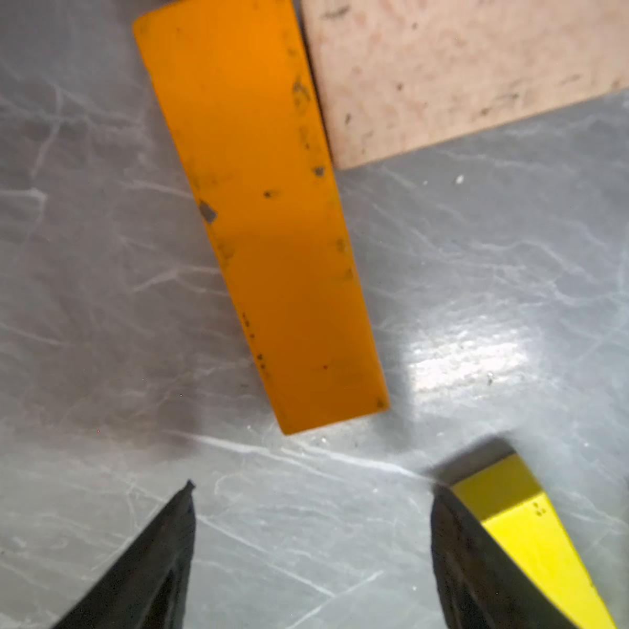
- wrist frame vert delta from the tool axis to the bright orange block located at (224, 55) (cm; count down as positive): -10
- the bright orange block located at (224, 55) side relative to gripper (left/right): left
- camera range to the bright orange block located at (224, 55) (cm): 6
